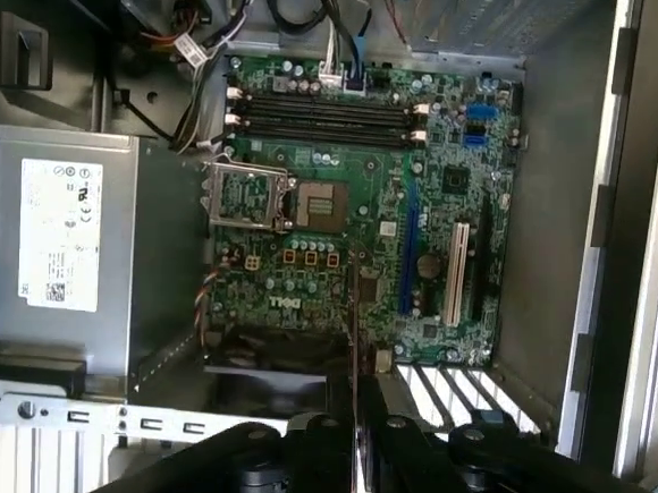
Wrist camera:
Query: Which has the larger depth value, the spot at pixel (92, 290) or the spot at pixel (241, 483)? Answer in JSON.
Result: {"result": "spot at pixel (92, 290)"}
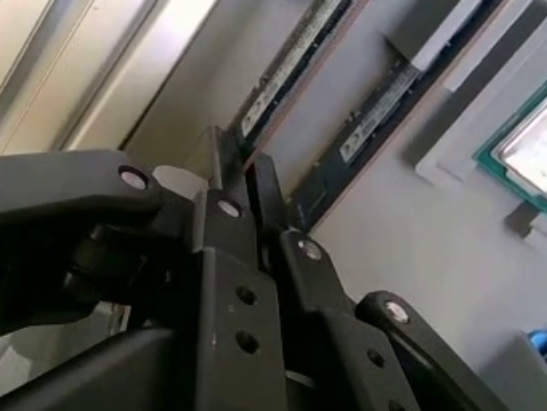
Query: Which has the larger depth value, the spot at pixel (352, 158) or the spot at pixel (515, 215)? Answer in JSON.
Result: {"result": "spot at pixel (515, 215)"}
